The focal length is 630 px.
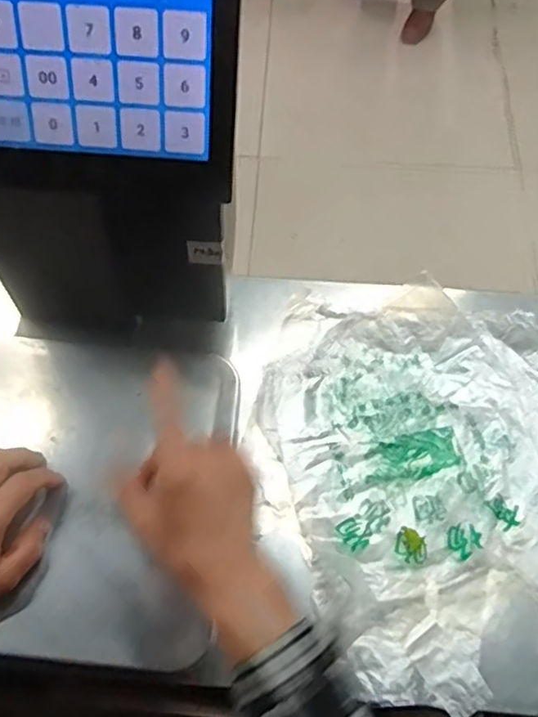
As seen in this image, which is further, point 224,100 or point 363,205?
point 363,205

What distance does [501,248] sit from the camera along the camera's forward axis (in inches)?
87.85

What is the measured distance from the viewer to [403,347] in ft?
2.408

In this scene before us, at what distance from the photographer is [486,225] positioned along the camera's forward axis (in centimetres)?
231.6

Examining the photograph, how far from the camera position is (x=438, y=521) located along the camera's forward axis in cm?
62.8

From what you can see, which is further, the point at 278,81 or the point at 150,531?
the point at 278,81

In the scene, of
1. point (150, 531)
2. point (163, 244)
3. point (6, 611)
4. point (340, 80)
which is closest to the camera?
point (150, 531)

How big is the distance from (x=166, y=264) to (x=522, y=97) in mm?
2345

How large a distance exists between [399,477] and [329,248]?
1535 mm

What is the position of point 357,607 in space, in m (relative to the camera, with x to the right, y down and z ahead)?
(0.080, 0.229, 0.570)

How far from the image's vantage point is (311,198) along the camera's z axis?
7.458ft

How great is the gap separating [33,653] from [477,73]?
269.9cm

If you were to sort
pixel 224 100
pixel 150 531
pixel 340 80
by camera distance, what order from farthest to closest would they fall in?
pixel 340 80
pixel 150 531
pixel 224 100

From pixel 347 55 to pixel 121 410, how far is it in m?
2.443

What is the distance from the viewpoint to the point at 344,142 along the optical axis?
8.220 ft

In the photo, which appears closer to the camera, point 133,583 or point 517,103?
point 133,583

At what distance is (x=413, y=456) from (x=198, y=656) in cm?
30.2

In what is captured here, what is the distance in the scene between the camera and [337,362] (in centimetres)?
72.0

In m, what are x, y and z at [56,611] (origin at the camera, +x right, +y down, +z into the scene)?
(-0.179, 0.213, 0.505)

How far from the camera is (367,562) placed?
0.600 m

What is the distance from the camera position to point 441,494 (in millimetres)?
643

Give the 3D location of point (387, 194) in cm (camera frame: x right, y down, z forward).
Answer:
(44.0, -61.0, 242.7)

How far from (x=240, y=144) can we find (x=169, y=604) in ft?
6.543
